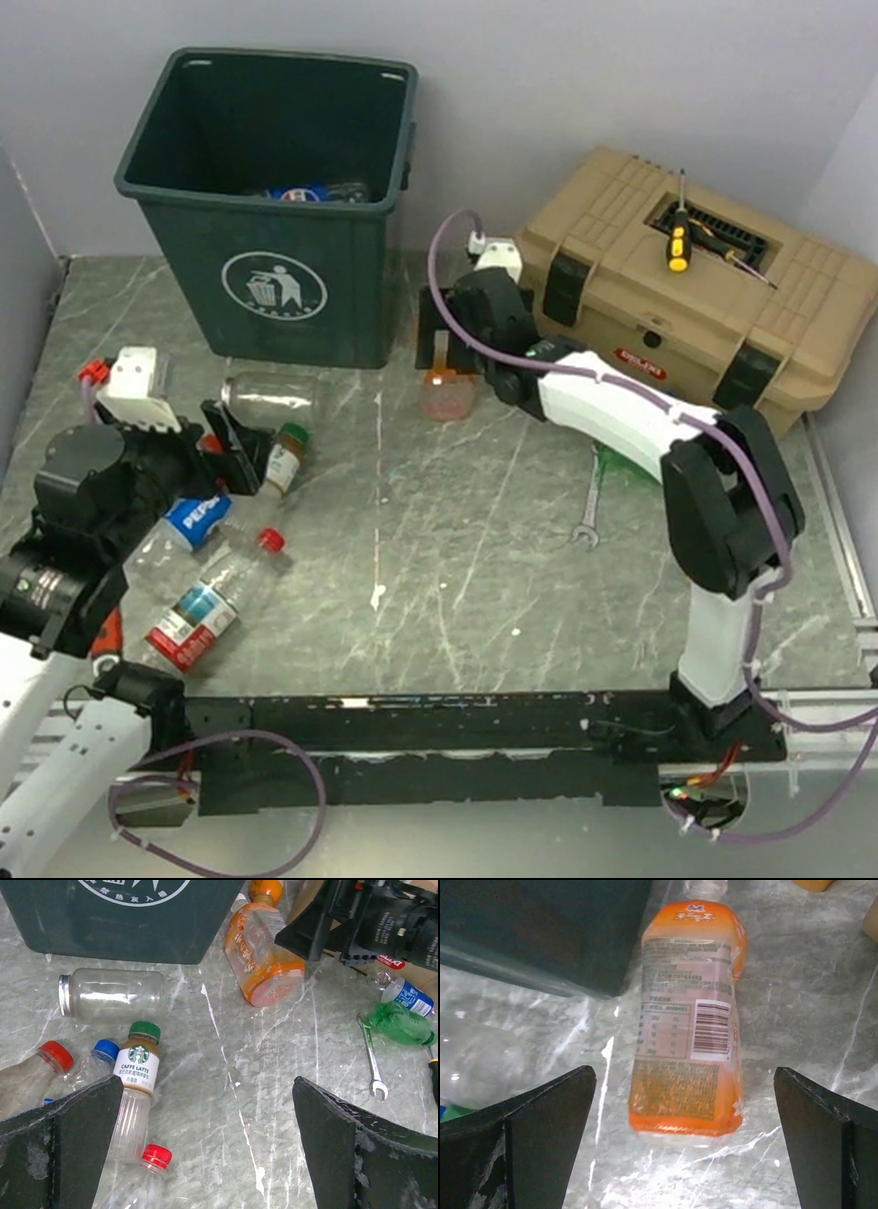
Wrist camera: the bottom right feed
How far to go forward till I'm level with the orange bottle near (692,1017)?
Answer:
About 33 millimetres, forward only.
